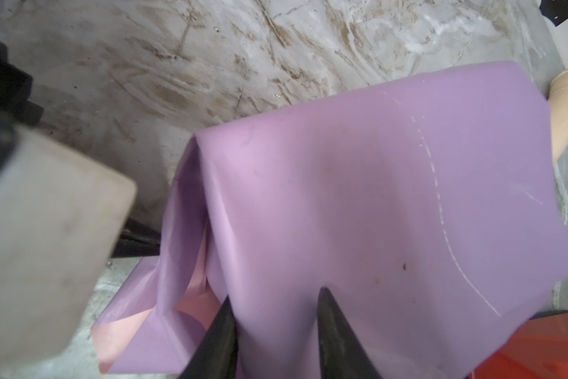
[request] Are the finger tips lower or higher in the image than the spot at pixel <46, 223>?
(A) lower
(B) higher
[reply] (A) lower
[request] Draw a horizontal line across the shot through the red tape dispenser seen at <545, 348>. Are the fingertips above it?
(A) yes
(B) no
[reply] (A) yes
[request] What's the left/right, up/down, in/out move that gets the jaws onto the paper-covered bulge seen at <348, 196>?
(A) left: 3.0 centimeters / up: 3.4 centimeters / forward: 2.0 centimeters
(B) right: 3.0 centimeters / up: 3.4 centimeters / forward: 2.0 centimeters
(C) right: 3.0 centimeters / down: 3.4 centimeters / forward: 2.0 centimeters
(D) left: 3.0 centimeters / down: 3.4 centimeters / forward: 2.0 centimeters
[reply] (B) right: 3.0 centimeters / up: 3.4 centimeters / forward: 2.0 centimeters
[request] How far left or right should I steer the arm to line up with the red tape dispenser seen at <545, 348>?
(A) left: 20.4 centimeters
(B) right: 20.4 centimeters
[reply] (B) right: 20.4 centimeters
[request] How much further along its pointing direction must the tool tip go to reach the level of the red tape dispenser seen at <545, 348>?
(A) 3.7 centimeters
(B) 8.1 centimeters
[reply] (A) 3.7 centimeters
